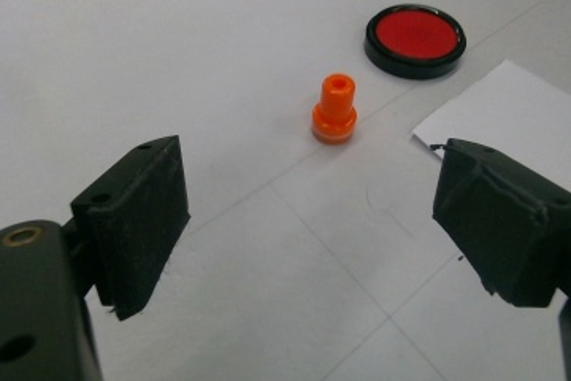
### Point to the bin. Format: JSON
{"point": null}

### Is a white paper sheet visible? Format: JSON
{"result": true}

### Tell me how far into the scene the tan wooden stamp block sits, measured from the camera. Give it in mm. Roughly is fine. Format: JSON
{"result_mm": null}

